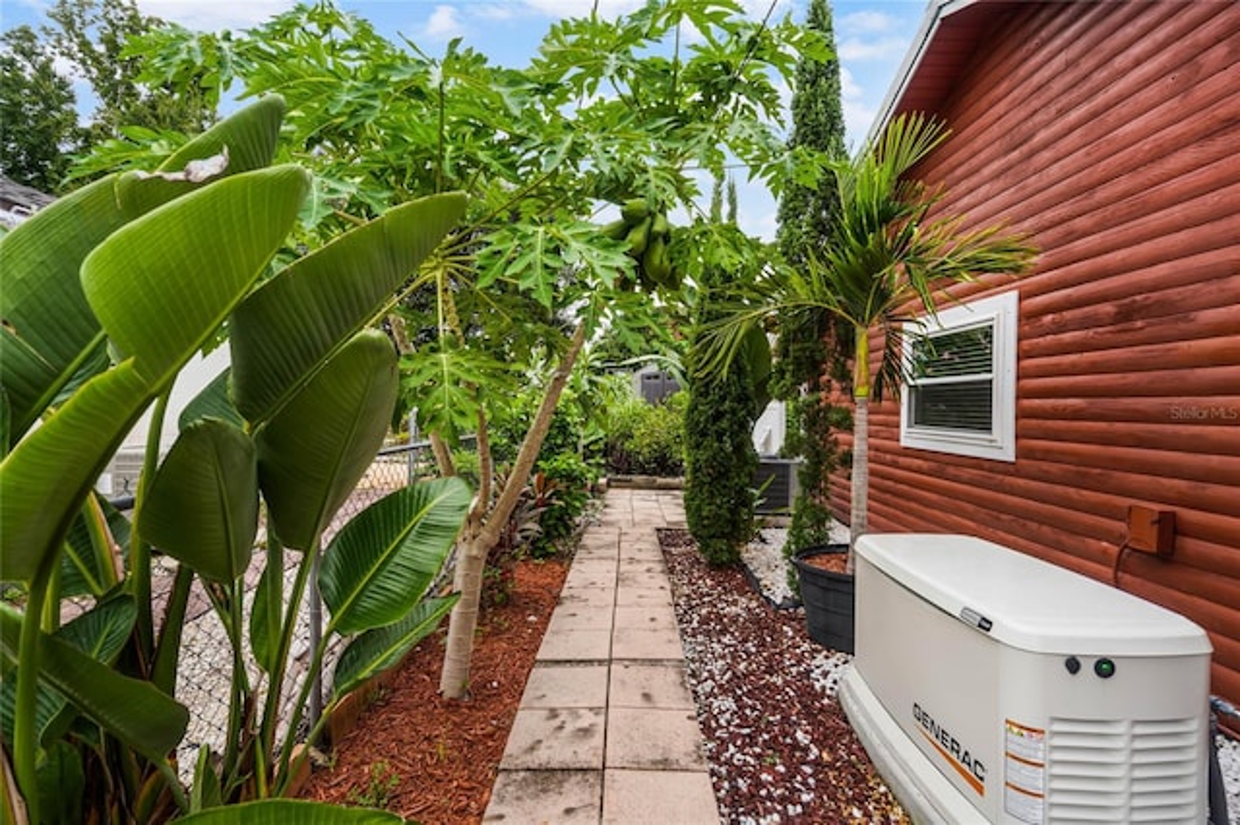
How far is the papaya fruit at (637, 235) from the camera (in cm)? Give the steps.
Endpoints: (648, 215), (635, 259)
Physical size ≈ 16.8 cm
Size in pixels = sqrt((648 - 635)^2 + (259 - 215)^2) = 46 px
Focal length ≈ 570 px
Distance from the camera = focal length * physical size / size in pixels = 570 * 16.8 / 46 = 208.2 cm
